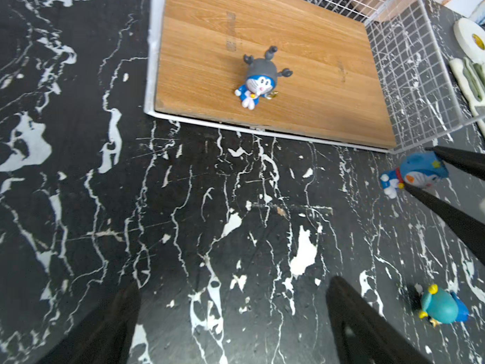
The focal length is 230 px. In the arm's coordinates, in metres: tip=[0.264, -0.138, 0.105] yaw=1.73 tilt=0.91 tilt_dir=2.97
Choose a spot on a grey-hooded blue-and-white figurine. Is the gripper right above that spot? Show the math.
Grey-hooded blue-and-white figurine: pixel (259, 85)
Where the gripper would land: (187, 274)
Error right in the picture: about 0.040 m
Error up in the picture: about 0.137 m
Picture right, in the arm's axes = (cos(yaw), sin(yaw)) = (cos(1.73), sin(1.73)) = (-0.159, 0.987)
Picture up, in the arm's axes = (-sin(yaw), cos(yaw)) = (-0.987, -0.159)
Move = error right * picture right + error up * picture up = 0.040 * (-0.159, 0.987) + 0.137 * (-0.987, -0.159) = (-0.142, 0.018) m
Target = tip + move = (0.264, -0.138) + (-0.142, 0.018) = (0.122, -0.120) m
Length of the move = sqrt((-0.142)^2 + 0.018^2) = 0.143 m
Lined up (within 0.02 m)? 0.143 >= 0.02, so no
